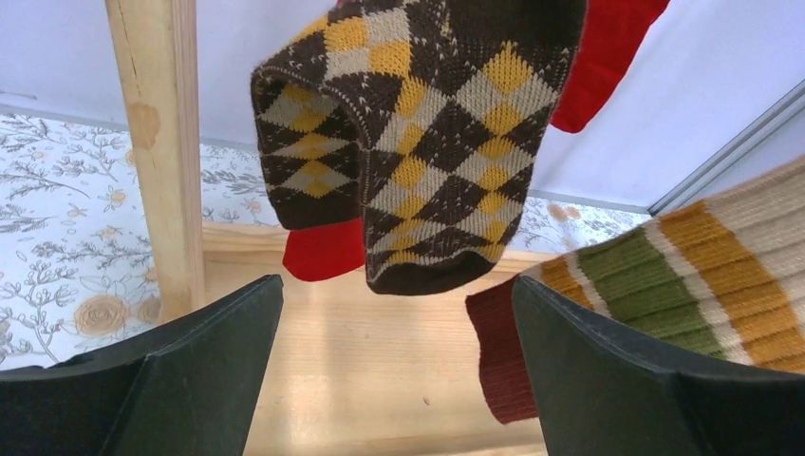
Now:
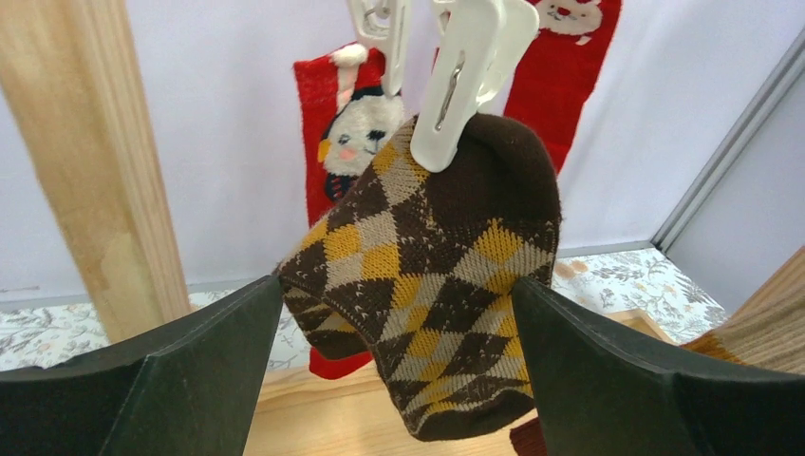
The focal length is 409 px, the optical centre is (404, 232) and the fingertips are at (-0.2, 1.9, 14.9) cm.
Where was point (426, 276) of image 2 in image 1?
[430, 91]
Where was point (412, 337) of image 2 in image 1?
[400, 162]
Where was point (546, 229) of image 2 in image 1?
[560, 59]
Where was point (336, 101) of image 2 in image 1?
out of view
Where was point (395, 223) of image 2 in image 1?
[408, 22]
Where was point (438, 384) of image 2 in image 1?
[409, 226]
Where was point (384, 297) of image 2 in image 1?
[390, 96]
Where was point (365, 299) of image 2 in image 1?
[371, 93]
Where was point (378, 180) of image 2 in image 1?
out of view
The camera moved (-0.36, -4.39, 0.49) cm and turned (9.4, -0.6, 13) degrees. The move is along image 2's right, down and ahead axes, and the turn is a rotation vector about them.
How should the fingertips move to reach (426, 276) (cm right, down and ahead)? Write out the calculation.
In image 1: (430, 91)
Lens distortion: small
With the camera's turn undone = (430, 91) rotated by (-9.4, 0.6, -13) degrees = (409, 160)
Parallax in y = 160 − 276 = -116 px
Pixels from centre = 160 − 232 = -72 px
Depth = (focal length × move down − pixels from centre × move ahead) ÷ parallax = (409 × (-4.39) − (-72) × 0.49) ÷ (-116) = (-1795.51 − (-35.28)) ÷ (-116) = -1760.23 ÷ (-116) = 15.2 cm
Right of the camera = (x − centre x) × depth ÷ focal length = (426 − 404) × 15.2 ÷ 409 = 0.8 cm
Down from the camera = (y − centre y) × depth ÷ focal length = (276 − 232) × 15.2 ÷ 409 = 1.6 cm
Offset = (right, down, depth) − fingertips = (0.8, 1.6, 15.2) − (-0.2, 1.9, 14.9) = (1.0, -0.3, 0.3) cm
Between the fingers? yes
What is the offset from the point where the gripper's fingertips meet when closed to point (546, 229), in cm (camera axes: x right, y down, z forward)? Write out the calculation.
In image 1: (560, 59)
Lens distortion: small
With the camera's turn undone = (560, 59) rotated by (-9.4, 0.6, -13) degrees = (522, 104)
Parallax in y = 104 − 229 = -125 px
Pixels from centre = 104 − 232 = -128 px
Depth = (focal length × move down − pixels from centre × move ahead) ÷ parallax = (409 × (-4.39) − (-128) × 0.49) ÷ (-125) = (-1795.51 − (-62.72)) ÷ (-125) = -1732.79 ÷ (-125) = 13.9 cm
Right of the camera = (x − centre x) × depth ÷ focal length = (546 − 404) × 13.9 ÷ 409 = 4.8 cm
Down from the camera = (y − centre y) × depth ÷ focal length = (229 − 232) × 13.9 ÷ 409 = -0.1 cm
Offset = (right, down, depth) − fingertips = (4.8, -0.1, 13.9) − (-0.2, 1.9, 14.9) = (5.0, -2.0, -1.0) cm
Between the fingers? no
